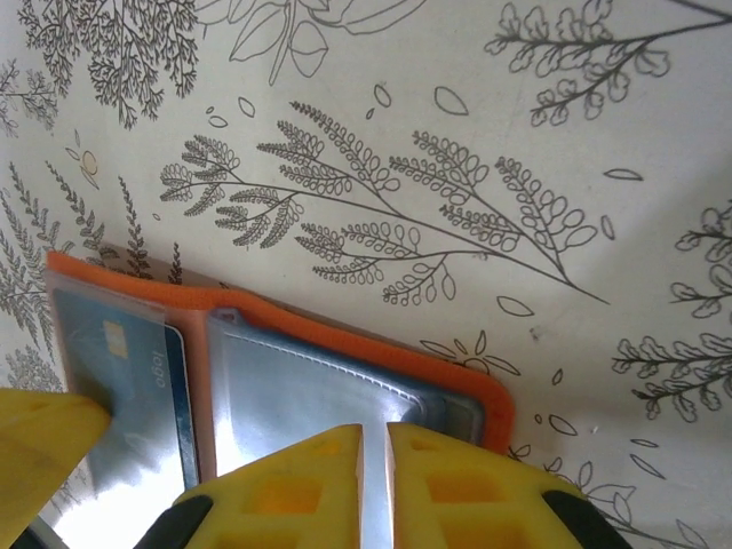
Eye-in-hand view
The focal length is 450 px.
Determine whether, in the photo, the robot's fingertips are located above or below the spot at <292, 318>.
Below
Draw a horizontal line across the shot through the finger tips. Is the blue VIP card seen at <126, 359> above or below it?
Above
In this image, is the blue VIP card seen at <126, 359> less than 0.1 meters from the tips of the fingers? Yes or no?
Yes
